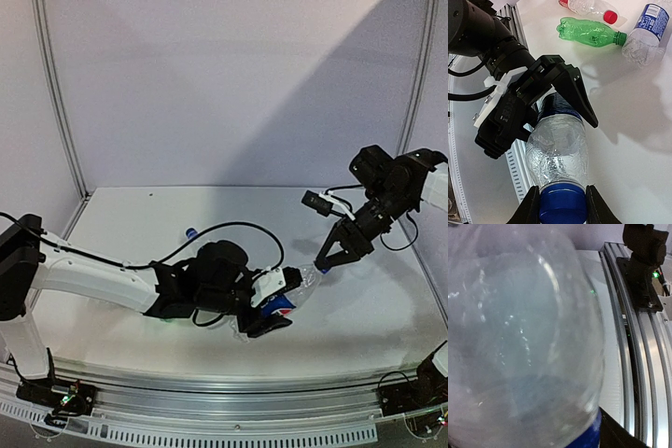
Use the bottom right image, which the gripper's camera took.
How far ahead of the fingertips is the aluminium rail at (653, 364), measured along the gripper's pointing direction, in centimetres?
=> 10.7 cm
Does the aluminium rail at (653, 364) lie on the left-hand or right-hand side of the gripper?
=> right
